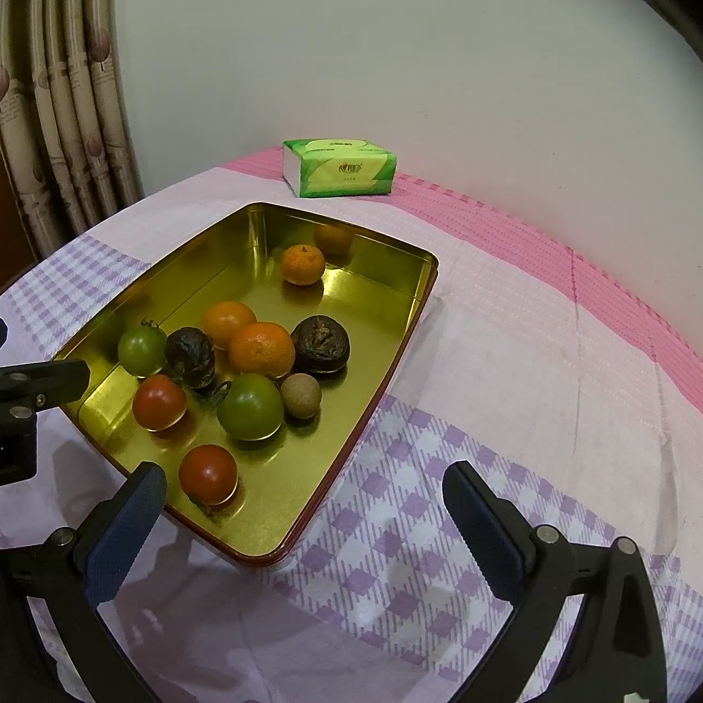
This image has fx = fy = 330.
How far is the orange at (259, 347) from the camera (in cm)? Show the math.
Real size ≈ 3.8 cm
Endpoints: (230, 343), (294, 353)
Size in the image = √((294 - 230)² + (353 - 343)²) = 65 px
Depth = focal length × real size / size in the image = 330 × 3.8 / 65 = 19.3 cm
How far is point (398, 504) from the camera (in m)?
0.165
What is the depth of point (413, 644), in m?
0.116
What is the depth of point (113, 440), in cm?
18.2
